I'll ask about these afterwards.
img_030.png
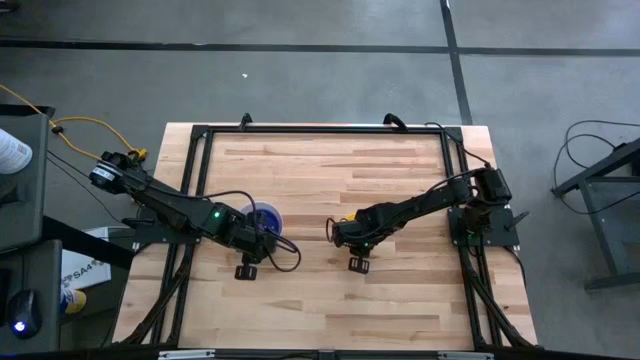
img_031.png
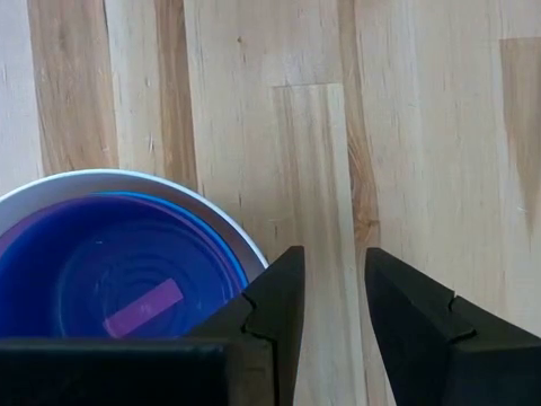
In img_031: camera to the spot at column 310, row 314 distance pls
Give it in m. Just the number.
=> 0.213
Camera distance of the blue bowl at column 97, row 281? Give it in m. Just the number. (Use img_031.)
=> 0.203
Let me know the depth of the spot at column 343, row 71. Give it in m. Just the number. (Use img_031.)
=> 0.211
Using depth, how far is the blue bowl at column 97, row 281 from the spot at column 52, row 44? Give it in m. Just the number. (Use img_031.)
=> 0.139
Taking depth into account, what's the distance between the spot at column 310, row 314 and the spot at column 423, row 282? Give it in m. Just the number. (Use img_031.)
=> 0.143
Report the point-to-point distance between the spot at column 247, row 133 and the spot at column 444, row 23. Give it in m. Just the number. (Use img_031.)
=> 0.133
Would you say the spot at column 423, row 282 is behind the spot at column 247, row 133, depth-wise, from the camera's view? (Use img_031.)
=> No.
